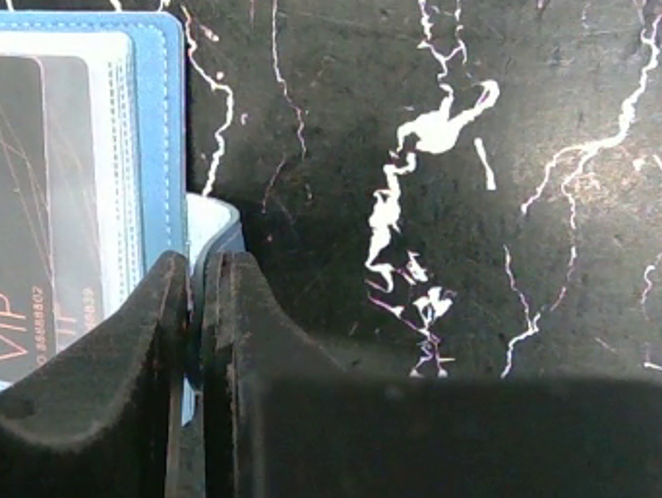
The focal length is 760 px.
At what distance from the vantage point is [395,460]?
0.109 feet

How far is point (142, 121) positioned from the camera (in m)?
0.17

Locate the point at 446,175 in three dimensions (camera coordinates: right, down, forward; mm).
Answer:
(24, -16, 166)

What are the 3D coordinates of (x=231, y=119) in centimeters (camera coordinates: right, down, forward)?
(-2.3, -2.9, 17.0)

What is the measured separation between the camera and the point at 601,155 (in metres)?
0.16

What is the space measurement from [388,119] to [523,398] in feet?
0.43

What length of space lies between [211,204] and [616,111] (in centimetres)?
8.6

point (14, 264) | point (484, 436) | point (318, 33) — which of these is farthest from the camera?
point (14, 264)

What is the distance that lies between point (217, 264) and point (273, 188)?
1.29 inches

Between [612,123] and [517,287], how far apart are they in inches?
1.57

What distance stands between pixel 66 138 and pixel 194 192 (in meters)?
0.03

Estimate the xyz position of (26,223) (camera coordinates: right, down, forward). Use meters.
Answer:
(-0.073, -0.006, 0.176)

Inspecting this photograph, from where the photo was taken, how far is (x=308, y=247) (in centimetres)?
17.7

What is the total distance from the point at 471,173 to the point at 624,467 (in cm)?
13.4

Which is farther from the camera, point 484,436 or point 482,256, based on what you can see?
point 482,256

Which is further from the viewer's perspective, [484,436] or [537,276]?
[537,276]

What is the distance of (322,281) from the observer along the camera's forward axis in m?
0.18

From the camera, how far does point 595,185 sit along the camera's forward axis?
0.16 metres

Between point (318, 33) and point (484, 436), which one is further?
point (318, 33)

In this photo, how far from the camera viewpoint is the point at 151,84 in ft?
0.53

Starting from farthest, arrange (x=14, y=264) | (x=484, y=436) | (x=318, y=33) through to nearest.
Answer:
(x=14, y=264)
(x=318, y=33)
(x=484, y=436)

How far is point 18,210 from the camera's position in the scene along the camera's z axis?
0.574ft

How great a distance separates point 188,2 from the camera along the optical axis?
0.16 m
